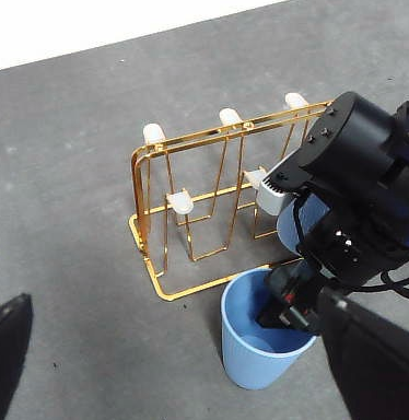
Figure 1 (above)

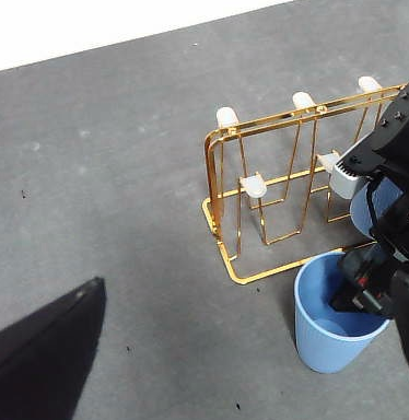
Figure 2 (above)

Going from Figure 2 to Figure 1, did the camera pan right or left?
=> Right
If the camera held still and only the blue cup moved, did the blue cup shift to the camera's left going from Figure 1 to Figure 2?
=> No
